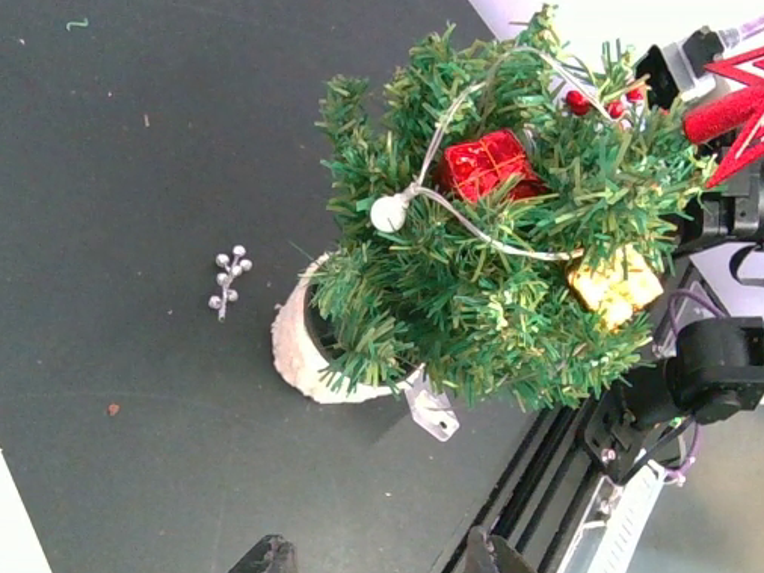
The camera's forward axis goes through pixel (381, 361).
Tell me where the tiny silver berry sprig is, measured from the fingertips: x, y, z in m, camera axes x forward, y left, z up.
(0.326, 0.106, 0.100)

